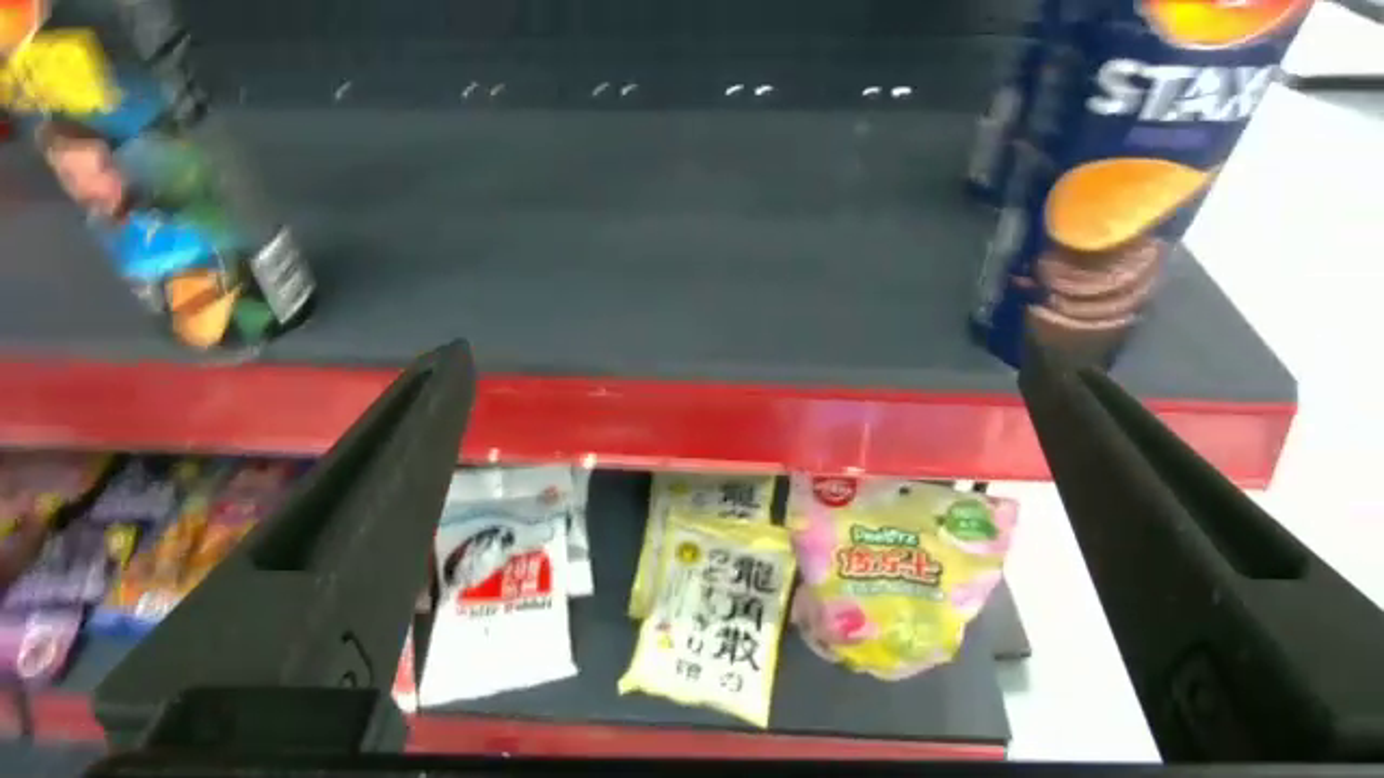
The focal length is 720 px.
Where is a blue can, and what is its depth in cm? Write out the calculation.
Position in the image: (1114, 176)
Edge pixels: (1024, 107), (1198, 203)
Span in pixels = sqrt((1198 - 1024)^2 + (203 - 107)^2) = 199 px
Actual span: about 6.8 cm
Depth = focal length * actual span / span in pixels = 720 * 6.8 / 199 = 24.6 cm
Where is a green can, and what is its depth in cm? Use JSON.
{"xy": [187, 206], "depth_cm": 27.3}
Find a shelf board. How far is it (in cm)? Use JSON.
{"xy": [647, 238], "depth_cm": 40.5}
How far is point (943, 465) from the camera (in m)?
0.321
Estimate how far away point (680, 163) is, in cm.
47.8
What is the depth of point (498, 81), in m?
0.536
